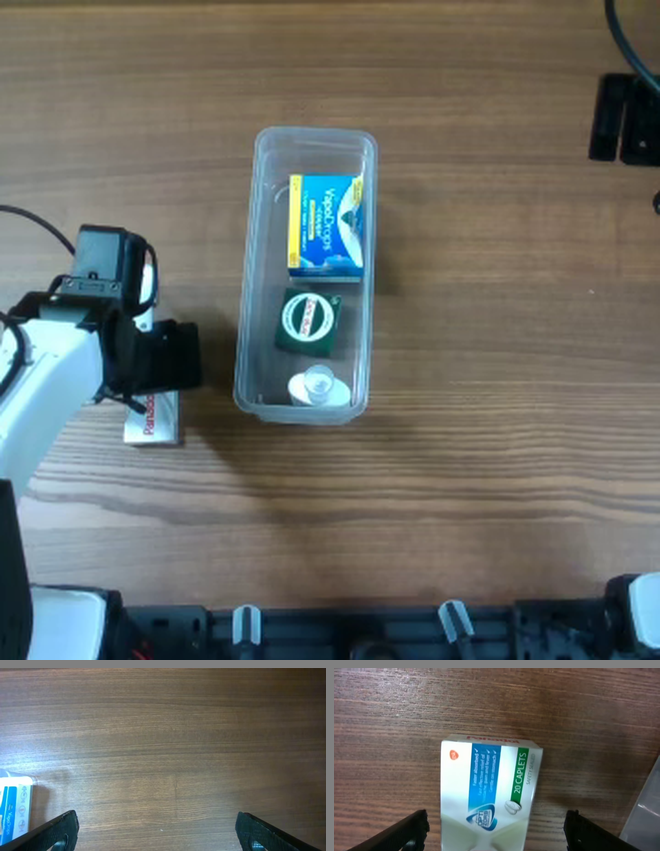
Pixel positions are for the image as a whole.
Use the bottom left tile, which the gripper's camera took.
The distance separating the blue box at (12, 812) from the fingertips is 33.5 centimeters.
